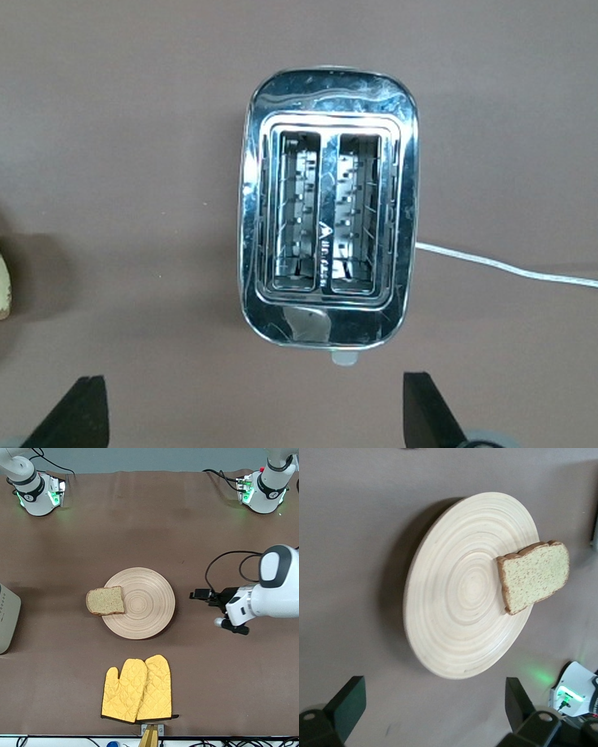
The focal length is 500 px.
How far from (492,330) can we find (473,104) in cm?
27.8

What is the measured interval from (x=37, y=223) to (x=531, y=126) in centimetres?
62.6

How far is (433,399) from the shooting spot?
5.22 inches

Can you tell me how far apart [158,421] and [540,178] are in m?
0.567

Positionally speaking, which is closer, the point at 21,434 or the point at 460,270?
the point at 460,270

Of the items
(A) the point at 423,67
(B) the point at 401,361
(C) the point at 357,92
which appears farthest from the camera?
(B) the point at 401,361

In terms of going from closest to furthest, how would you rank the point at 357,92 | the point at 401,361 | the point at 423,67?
the point at 357,92 → the point at 423,67 → the point at 401,361

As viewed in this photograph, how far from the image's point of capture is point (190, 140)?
2.019 feet

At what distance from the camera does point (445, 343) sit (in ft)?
2.066

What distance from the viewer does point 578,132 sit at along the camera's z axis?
0.596 m

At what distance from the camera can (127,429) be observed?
66.0 centimetres

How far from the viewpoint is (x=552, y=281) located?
616 millimetres

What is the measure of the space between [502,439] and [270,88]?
0.522 metres

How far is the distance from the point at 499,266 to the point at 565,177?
0.132m

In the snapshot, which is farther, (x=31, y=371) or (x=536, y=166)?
(x=31, y=371)

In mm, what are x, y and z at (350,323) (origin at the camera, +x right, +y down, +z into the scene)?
(45, 86, 441)

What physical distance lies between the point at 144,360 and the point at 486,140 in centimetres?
50.7

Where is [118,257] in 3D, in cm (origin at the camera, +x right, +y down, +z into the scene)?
(-22.9, 4.2, 63.5)

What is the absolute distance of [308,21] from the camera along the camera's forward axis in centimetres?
59.4

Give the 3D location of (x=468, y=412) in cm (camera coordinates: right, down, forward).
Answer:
(21.2, 23.5, 63.9)

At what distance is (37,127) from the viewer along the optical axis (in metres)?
0.622

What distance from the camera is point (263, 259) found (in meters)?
0.443
